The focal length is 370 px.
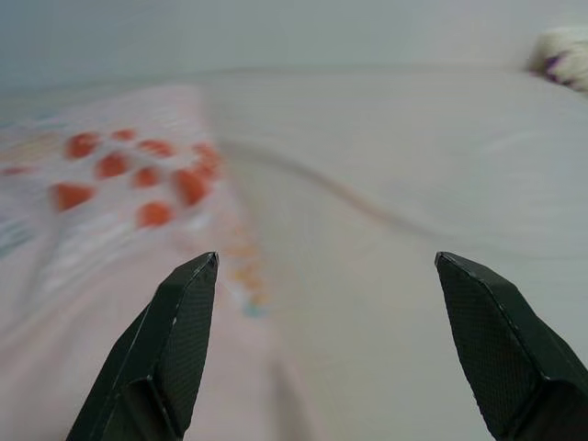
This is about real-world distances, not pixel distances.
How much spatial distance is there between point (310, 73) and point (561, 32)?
62.7cm

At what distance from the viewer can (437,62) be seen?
877mm

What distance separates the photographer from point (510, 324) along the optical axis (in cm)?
7.5

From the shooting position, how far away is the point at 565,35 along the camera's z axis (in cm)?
90.0

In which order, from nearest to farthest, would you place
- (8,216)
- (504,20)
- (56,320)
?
(56,320) < (8,216) < (504,20)

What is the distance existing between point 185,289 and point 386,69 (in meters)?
0.88

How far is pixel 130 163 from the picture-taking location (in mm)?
344

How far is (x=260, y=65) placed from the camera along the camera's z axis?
2.791ft

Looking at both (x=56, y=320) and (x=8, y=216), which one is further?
(x=8, y=216)

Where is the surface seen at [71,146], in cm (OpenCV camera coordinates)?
(-21.4, -6.7, 35.6)

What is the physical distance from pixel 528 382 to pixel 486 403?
1.8 cm

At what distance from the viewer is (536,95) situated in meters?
0.83

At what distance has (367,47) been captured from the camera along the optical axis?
2.807ft

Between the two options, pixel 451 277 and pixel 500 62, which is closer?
pixel 451 277

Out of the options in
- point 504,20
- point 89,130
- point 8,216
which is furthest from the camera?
point 504,20

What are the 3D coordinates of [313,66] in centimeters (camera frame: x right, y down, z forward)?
(4.5, -34.5, 85.6)

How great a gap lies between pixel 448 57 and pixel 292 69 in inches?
14.74

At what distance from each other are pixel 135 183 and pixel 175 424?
28.1cm

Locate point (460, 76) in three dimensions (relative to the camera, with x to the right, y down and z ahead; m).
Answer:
(0.380, -0.318, 0.844)

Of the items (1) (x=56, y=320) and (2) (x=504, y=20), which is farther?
(2) (x=504, y=20)

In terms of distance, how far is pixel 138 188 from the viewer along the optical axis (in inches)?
12.47

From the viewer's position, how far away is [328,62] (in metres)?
0.86

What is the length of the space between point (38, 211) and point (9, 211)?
19 mm
